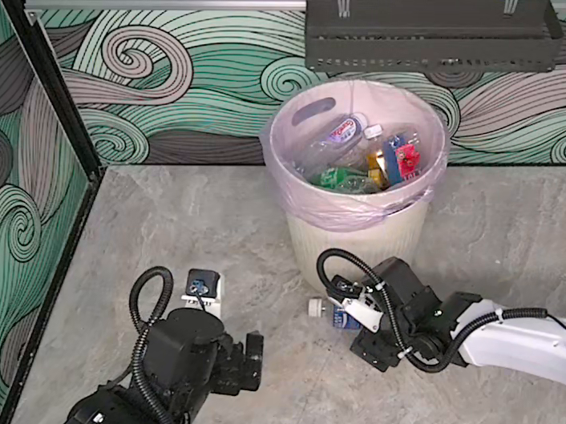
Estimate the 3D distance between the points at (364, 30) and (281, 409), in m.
0.627
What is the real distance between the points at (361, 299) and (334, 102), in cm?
34.5
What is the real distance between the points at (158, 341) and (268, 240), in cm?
57.5
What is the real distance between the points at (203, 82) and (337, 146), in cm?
34.5
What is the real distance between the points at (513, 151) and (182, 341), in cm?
91.4
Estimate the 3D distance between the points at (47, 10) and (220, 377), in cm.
72.9
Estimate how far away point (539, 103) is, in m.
1.165
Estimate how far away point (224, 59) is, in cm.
108.9
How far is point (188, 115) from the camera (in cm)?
117.3
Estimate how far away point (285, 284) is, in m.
1.053
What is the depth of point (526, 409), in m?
0.902
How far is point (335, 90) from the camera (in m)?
0.950
